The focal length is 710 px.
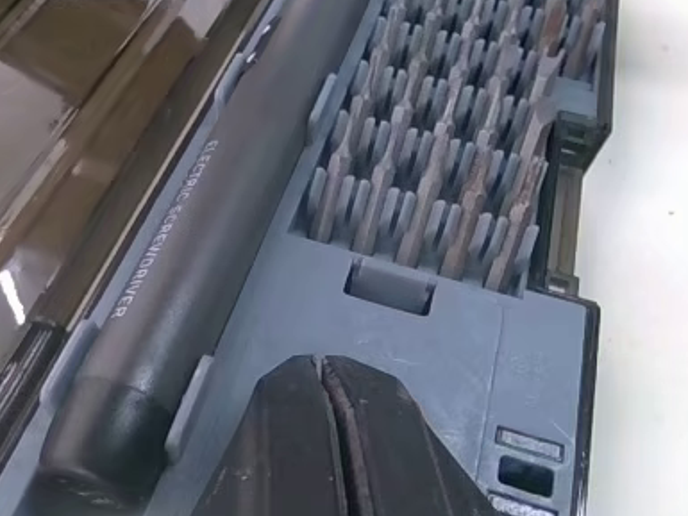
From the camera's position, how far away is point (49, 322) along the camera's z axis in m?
0.11

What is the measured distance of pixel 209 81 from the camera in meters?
0.15

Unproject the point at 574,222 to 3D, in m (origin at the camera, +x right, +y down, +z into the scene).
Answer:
(0.044, -0.007, 0.144)

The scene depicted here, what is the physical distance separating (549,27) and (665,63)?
0.152 ft

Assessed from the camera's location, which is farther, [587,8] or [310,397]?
[587,8]

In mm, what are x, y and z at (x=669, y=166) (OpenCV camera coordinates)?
(72, -20, 170)

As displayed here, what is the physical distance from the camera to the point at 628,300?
14.4 centimetres

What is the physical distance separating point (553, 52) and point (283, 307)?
9.1 cm

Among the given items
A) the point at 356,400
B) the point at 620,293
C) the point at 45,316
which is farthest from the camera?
the point at 620,293

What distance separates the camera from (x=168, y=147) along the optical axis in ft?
0.45

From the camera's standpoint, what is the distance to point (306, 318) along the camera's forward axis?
0.366 ft

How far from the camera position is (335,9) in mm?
154

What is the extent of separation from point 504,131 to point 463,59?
0.02 meters

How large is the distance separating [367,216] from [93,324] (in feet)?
0.17

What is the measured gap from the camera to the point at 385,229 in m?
0.13

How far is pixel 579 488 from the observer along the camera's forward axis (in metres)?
0.10

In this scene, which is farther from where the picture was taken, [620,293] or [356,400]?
[620,293]

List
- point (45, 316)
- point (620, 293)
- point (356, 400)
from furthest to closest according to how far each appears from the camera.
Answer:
point (620, 293) → point (45, 316) → point (356, 400)

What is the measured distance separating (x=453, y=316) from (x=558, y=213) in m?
0.04

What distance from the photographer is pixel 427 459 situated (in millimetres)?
71

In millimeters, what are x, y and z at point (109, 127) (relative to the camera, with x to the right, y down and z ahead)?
(-51, -29, 153)

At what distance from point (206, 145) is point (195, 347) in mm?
41
